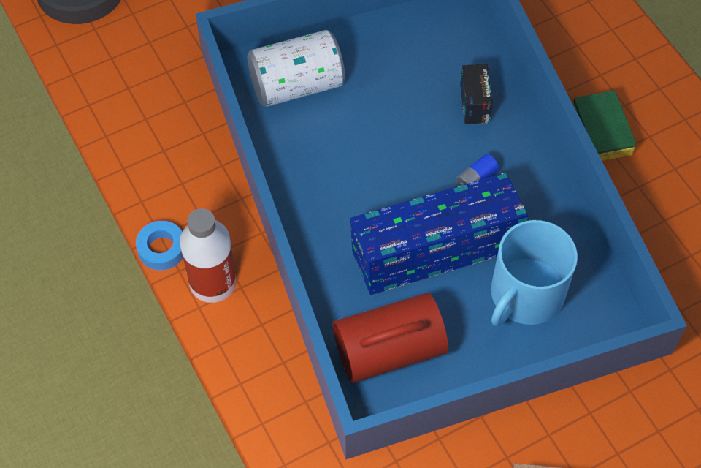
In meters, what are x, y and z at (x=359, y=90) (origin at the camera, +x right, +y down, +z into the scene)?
(0.012, -0.186, 1.685)

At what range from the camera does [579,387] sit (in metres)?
1.484

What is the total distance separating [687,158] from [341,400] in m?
0.569

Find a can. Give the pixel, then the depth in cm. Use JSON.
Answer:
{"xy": [296, 68], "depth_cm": 161.9}

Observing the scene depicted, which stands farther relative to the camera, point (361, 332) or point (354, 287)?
point (354, 287)

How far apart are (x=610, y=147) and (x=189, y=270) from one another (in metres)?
0.545

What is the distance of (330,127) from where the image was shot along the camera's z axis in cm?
165.6

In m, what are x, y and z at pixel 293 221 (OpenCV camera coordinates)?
(-0.069, -0.016, 1.588)

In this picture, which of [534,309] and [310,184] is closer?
[534,309]

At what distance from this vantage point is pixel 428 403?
1.393m

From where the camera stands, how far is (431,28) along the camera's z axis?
1735 millimetres

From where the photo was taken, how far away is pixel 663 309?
1.458 metres

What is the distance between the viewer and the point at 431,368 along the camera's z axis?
149.1 cm

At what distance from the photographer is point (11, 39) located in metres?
2.579

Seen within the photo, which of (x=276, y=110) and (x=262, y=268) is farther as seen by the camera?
(x=276, y=110)

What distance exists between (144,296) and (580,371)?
1053mm

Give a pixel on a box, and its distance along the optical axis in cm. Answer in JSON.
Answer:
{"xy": [434, 232], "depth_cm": 149.5}

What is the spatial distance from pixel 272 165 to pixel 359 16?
0.859ft

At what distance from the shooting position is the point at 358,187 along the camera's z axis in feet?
5.288
